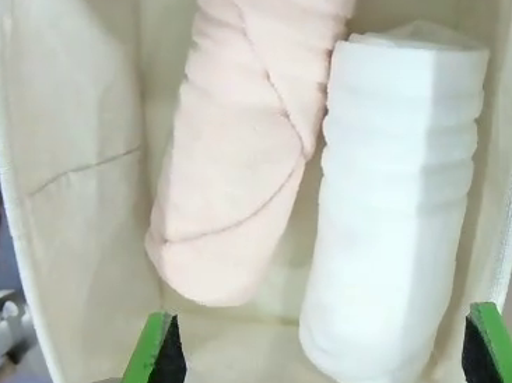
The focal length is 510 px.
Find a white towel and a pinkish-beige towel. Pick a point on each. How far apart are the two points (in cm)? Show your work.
White towel: pixel (393, 200), depth ≈ 24.6 cm
Pinkish-beige towel: pixel (253, 104), depth ≈ 24.4 cm
Offset in the image plane ≈ 8.3 cm
Depth offset = 24.6 − 24.4 = 0.2 cm
Distance = √(offset in the image plane² + depth offset²) = √(8.3² + 0.2²) = 8.3 cm
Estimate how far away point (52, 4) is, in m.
0.205
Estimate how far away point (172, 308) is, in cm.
36.5
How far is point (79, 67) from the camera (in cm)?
23.7
